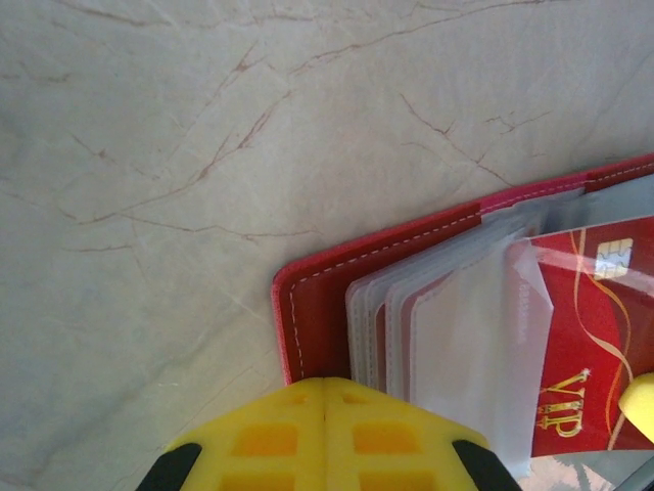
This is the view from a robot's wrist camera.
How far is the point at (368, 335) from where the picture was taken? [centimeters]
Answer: 8.4 centimeters.
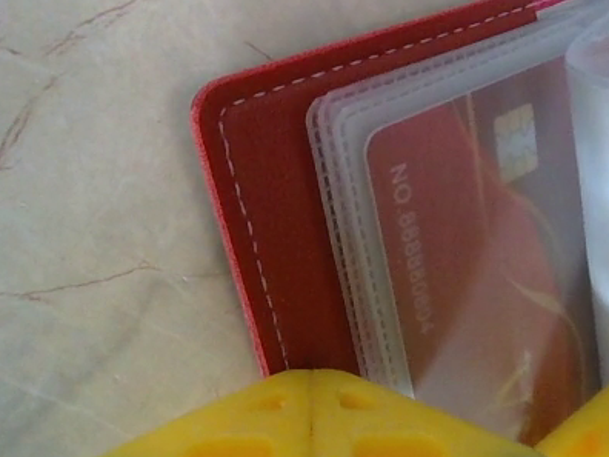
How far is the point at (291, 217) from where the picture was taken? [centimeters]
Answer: 8.3 centimeters.
